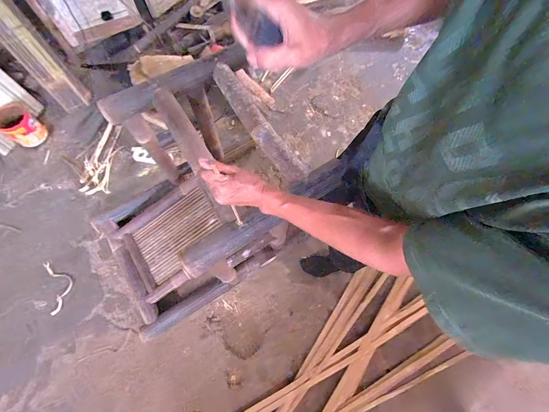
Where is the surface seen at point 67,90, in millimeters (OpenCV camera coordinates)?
(-1058, -589, 1425)

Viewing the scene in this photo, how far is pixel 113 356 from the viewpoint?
111.3 cm

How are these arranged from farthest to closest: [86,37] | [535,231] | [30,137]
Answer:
1. [86,37]
2. [30,137]
3. [535,231]

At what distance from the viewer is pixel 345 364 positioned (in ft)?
3.557

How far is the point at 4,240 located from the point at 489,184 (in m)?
1.742

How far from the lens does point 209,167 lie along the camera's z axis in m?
0.460

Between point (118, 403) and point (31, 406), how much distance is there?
12.61 inches

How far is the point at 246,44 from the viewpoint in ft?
0.988

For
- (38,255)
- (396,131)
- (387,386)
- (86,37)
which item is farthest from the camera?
(86,37)

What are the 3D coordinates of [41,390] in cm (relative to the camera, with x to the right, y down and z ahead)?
(-89.2, 70.7, 106.7)

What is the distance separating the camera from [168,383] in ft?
3.595

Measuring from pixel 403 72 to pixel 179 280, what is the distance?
168.8 centimetres

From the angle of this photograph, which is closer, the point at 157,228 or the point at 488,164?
the point at 488,164

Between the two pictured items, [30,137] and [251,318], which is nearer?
[251,318]

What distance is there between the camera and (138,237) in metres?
1.208

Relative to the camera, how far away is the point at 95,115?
1.482 meters

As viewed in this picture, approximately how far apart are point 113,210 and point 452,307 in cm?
134.9

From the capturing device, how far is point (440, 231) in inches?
10.98

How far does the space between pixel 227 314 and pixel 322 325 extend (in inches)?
16.09

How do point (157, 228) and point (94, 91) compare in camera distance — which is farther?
point (94, 91)

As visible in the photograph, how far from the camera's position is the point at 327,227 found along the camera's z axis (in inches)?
16.45

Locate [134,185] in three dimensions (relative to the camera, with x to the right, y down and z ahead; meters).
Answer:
(-0.690, -0.102, 1.377)

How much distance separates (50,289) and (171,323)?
556 millimetres
